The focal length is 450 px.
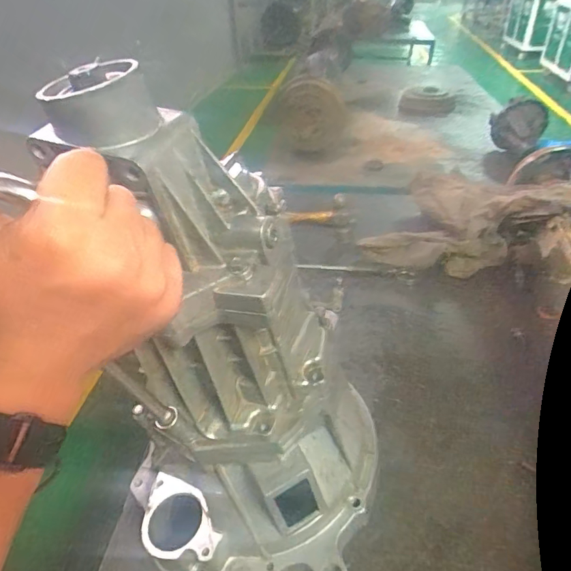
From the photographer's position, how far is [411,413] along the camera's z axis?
0.730 m

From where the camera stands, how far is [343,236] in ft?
3.715

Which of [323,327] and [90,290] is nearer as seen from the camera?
[90,290]

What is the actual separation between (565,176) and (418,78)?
1.517 meters

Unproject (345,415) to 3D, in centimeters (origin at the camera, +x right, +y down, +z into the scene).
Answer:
(7.4, 16.2, 55.7)

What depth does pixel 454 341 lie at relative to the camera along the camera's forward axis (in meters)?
0.842

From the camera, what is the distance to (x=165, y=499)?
1.796 feet

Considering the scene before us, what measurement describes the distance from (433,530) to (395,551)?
0.195ft

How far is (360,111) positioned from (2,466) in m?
1.909

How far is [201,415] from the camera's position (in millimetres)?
444

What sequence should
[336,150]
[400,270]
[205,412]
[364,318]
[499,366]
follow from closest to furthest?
[205,412] → [499,366] → [364,318] → [400,270] → [336,150]

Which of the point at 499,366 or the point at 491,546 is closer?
the point at 491,546

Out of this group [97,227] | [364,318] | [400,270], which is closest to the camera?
[97,227]

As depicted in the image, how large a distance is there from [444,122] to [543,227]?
0.992m

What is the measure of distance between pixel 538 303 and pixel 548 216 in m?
0.174

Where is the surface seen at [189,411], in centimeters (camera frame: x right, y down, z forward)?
(-9.3, 12.2, 43.6)

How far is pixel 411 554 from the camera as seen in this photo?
569mm

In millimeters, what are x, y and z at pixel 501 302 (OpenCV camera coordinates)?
(432, 33, 900)

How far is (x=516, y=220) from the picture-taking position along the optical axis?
3.066 feet

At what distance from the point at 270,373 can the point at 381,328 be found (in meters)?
0.493

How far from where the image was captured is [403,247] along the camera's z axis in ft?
3.344

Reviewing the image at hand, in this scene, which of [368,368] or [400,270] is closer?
[368,368]

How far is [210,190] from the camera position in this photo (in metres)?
0.364
